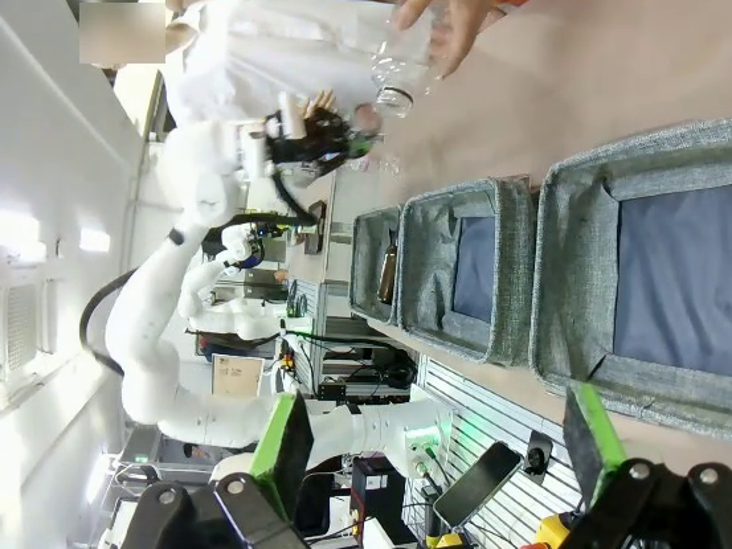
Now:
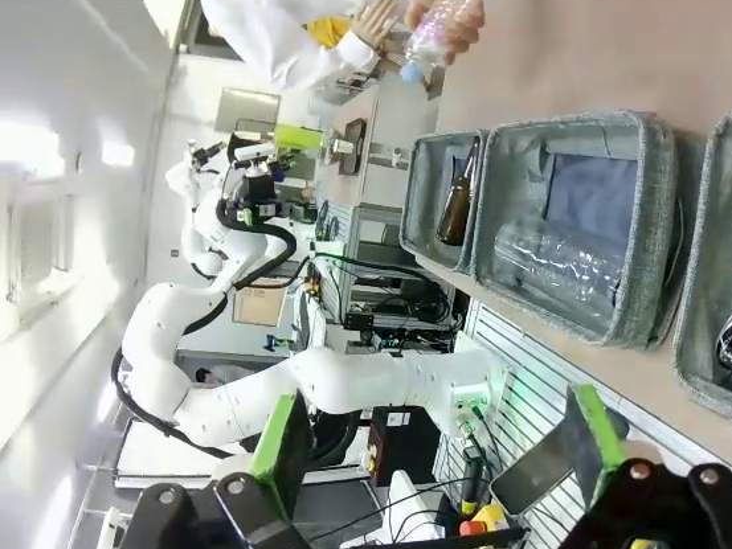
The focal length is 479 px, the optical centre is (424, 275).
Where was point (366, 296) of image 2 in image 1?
[338, 369]
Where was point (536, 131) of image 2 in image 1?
[440, 201]
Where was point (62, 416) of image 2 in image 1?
[52, 494]
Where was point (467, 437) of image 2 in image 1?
[423, 476]
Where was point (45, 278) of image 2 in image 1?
[31, 360]
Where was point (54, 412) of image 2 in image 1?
[44, 489]
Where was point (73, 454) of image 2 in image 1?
[64, 531]
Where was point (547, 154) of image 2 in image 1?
[455, 218]
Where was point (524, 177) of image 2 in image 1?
[438, 240]
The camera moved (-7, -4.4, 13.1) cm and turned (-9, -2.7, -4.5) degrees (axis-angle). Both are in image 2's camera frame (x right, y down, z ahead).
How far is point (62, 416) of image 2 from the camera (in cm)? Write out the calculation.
In image 1: (52, 494)
Lens distortion: too large to triangulate
Depth by eye ≈ 259.8 cm
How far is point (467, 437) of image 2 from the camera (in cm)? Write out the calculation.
In image 1: (423, 476)
Lens distortion: too large to triangulate
Depth by eye ≈ 94.5 cm
